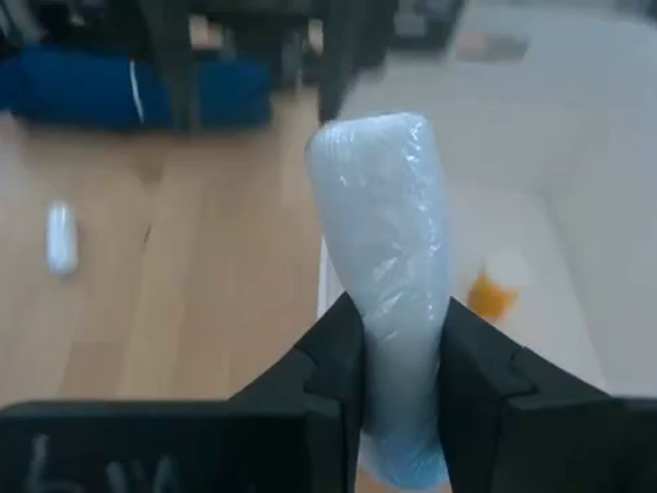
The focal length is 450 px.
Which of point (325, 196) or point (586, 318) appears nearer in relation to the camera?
point (325, 196)

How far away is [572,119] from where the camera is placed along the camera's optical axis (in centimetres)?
46.1

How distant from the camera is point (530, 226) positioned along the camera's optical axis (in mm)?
511

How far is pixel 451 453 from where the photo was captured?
8.1 centimetres

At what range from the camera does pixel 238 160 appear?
22.16 inches

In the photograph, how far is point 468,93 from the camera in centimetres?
44.2

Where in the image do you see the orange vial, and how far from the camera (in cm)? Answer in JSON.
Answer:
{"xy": [493, 296], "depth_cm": 40.4}

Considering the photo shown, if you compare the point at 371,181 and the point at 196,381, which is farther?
the point at 196,381

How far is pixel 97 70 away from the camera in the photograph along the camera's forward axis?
0.522 m

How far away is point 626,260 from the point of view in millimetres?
396

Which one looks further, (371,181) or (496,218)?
(496,218)

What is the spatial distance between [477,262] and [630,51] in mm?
247

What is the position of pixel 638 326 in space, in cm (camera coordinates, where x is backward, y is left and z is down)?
(-37.1, -27.0, 7.0)

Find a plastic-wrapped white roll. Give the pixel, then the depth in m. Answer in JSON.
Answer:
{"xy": [381, 234], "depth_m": 0.089}

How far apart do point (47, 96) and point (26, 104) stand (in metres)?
0.028

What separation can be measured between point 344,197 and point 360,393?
3.9 cm

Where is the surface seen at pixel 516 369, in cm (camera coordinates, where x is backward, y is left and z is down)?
(-6.7, -2.9, 1.9)

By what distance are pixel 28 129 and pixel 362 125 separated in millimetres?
628

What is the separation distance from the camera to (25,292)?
1.411 ft
